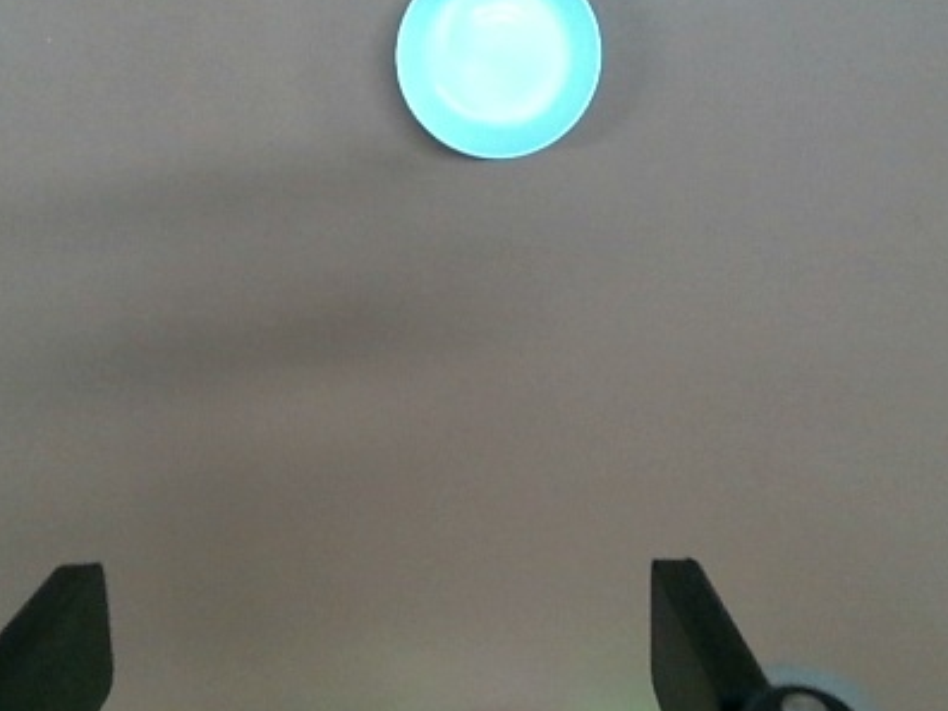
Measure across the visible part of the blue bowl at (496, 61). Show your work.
Physical size ≈ 12.3 cm
Edge pixels: (396, 53), (599, 53)
Size in pixels = 599 - 396 = 203 px
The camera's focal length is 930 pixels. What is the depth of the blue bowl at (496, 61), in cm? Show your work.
Depth = focal length · physical size / size in pixels = 930 · 12.3 / 203 = 56.3 cm
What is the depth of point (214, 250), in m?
0.620
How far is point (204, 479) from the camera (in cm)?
65.8
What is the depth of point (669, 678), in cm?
13.8
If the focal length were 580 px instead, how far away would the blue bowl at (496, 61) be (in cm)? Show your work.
Depth = focal length · physical size / size in pixels = 580 · 12.3 / 203 = 35.1 cm
